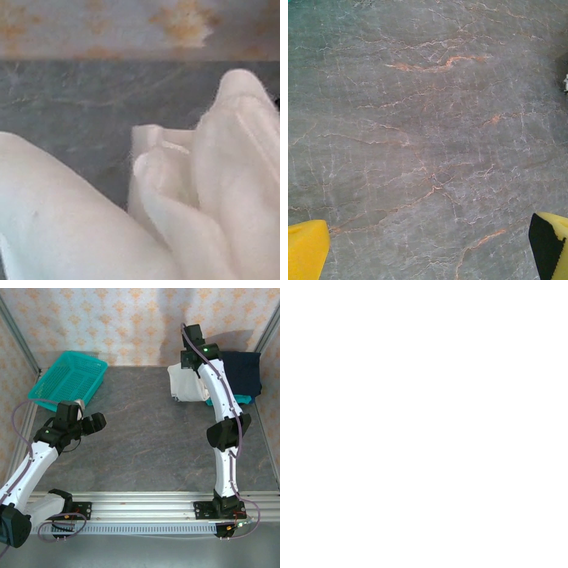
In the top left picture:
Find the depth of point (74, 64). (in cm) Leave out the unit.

42.3

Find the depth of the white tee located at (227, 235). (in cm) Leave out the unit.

8.5

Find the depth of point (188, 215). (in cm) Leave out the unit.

8.9

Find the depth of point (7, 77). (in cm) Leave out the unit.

41.6

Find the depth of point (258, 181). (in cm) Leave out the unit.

8.7

